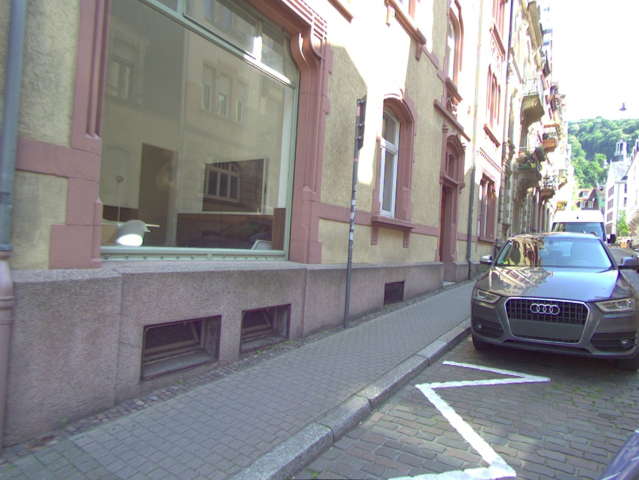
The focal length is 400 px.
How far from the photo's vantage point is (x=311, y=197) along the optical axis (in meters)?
5.30

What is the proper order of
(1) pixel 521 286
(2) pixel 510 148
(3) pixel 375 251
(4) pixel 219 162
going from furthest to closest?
(2) pixel 510 148
(4) pixel 219 162
(3) pixel 375 251
(1) pixel 521 286

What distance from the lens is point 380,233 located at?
7.04m

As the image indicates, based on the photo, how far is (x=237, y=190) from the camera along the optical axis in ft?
25.4

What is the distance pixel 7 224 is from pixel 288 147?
3541 mm

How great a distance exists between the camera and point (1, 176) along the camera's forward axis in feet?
8.20

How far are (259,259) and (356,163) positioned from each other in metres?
2.00

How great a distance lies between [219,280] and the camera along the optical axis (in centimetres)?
389

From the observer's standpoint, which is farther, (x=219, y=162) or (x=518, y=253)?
(x=219, y=162)

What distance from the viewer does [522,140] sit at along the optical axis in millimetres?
20514

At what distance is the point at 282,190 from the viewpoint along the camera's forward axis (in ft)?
18.2

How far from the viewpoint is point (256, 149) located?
7.58m

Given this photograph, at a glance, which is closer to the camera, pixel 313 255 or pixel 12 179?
pixel 12 179

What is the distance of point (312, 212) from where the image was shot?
5.30 metres

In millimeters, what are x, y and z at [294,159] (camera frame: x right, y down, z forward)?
(-335, -1063, 5407)

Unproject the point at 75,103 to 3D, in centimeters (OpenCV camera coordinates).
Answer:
(-174, -94, 287)

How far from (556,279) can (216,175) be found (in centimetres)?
626

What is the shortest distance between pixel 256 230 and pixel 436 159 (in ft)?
15.3

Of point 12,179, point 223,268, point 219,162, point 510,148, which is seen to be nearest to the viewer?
point 12,179

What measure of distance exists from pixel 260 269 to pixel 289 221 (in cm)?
118

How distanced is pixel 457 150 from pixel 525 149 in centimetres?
1251

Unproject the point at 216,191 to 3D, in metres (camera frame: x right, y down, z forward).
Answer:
(-2.08, -0.94, 8.11)

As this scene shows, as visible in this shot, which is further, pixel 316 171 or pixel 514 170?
pixel 514 170
